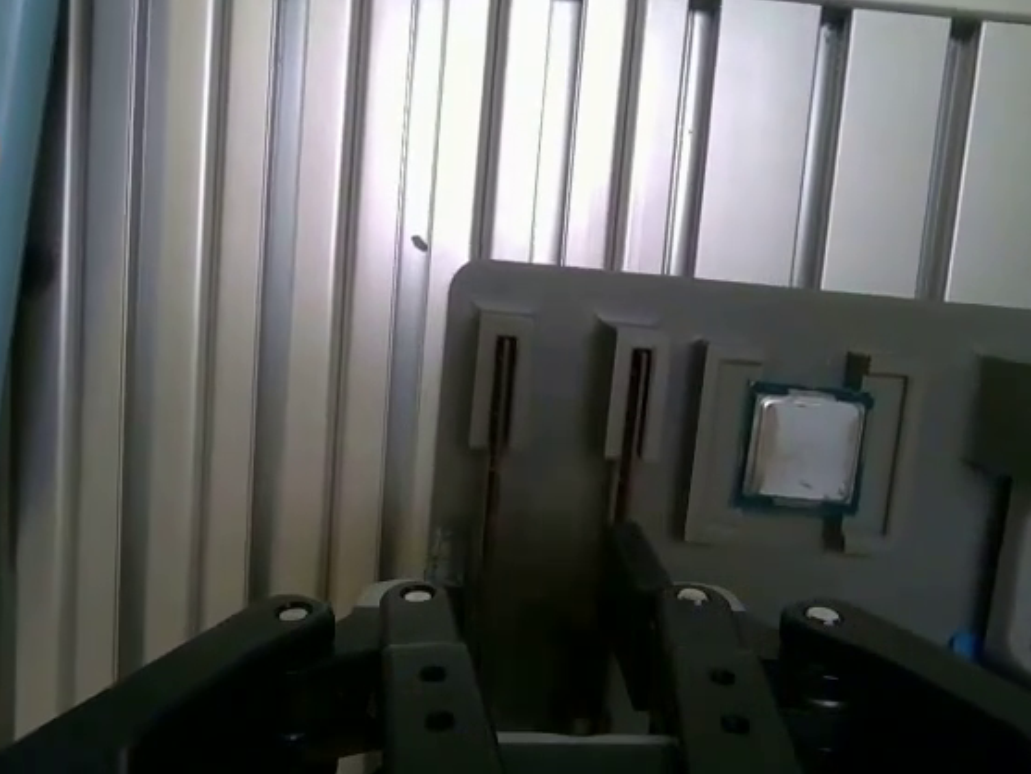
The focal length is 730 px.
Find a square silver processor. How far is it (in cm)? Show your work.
Location: (806, 434)
Endpoints: (795, 503), (813, 392)
Size in pixels = sqrt((813 - 795)^2 + (503 - 392)^2) = 112 px
Actual size: about 3.2 cm
Depth = focal length * actual size / size in pixels = 730 * 3.2 / 112 = 20.9 cm
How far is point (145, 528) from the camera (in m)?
0.222
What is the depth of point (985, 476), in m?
0.218
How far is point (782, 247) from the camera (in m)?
0.218
